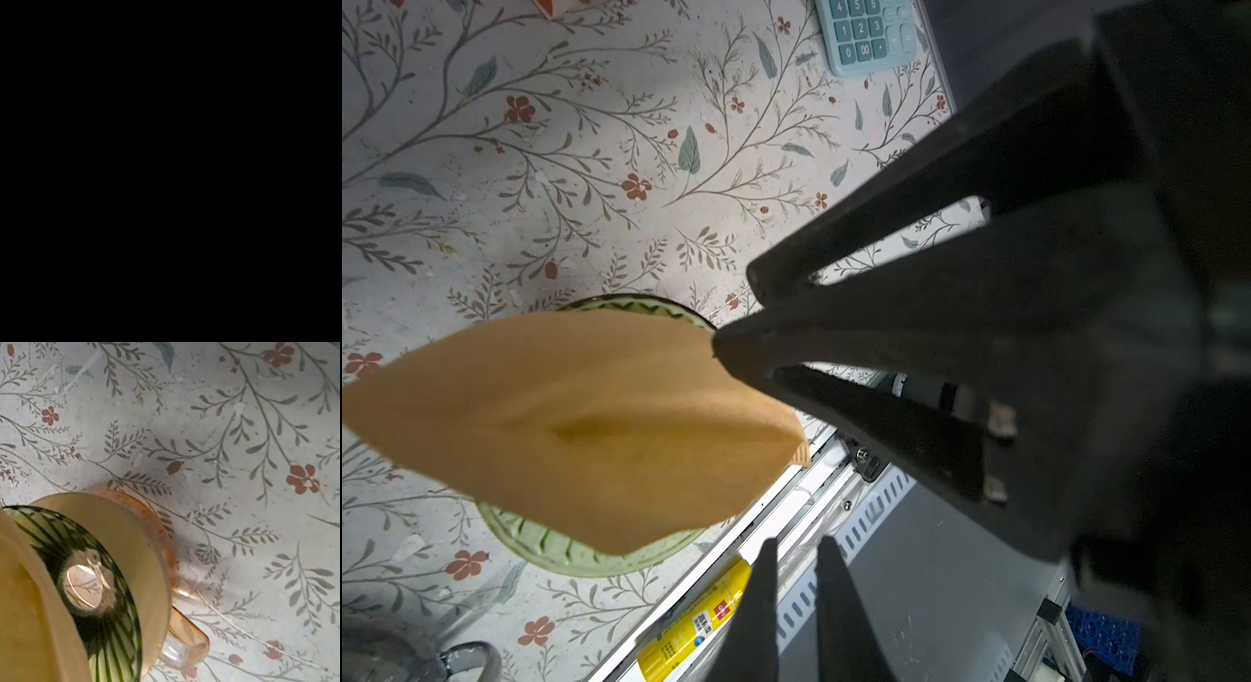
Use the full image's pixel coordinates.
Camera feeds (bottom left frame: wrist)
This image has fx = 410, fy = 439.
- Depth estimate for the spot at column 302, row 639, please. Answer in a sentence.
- Seen from the camera, the spot at column 302, row 639 lies at a depth of 29.4 cm.
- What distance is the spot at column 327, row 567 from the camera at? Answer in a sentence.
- In this image, the depth of the spot at column 327, row 567 is roughly 28.8 cm.
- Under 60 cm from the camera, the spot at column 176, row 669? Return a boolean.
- True
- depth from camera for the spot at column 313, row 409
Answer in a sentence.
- The distance between the camera and the spot at column 313, row 409 comes out to 28.1 cm.
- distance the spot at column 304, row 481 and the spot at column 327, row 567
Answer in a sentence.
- The straight-line distance between the spot at column 304, row 481 and the spot at column 327, row 567 is 5.1 cm.
